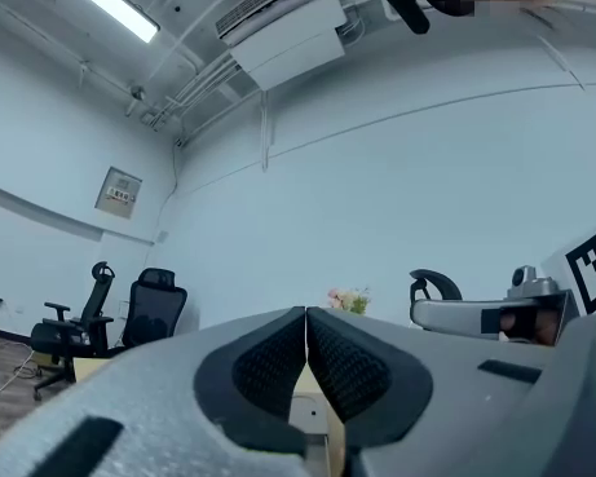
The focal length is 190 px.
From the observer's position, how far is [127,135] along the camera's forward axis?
6.083 ft

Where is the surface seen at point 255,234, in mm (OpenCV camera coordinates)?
(-323, -26, 1463)

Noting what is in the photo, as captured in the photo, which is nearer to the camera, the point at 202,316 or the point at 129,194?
the point at 202,316

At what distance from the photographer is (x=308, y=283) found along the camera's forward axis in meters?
1.16

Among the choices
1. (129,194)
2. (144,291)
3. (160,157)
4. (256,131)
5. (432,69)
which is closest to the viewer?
(432,69)

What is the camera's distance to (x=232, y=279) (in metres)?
1.50

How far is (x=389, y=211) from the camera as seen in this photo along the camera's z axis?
993 mm

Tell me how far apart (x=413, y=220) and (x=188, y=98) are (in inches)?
103.39

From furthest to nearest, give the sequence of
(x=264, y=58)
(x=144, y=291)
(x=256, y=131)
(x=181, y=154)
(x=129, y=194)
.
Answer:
(x=181, y=154)
(x=129, y=194)
(x=256, y=131)
(x=144, y=291)
(x=264, y=58)

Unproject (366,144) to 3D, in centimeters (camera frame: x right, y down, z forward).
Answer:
(45.1, -61.1, 113.7)

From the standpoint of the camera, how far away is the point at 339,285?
1063 millimetres

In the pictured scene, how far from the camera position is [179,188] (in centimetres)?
242.2

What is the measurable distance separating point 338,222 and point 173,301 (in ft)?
4.79

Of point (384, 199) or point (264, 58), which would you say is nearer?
point (384, 199)

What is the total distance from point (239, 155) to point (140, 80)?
1.75 m

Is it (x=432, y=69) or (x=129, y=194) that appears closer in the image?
(x=432, y=69)

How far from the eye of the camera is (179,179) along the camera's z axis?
8.257 ft

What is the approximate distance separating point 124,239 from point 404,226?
2.89 m

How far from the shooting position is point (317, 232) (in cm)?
119.8

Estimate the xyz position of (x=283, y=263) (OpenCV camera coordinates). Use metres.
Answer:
(-0.093, 0.162, 1.279)

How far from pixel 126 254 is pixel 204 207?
1.27 m

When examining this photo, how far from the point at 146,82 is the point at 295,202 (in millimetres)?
2177

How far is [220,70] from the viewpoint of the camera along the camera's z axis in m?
1.51
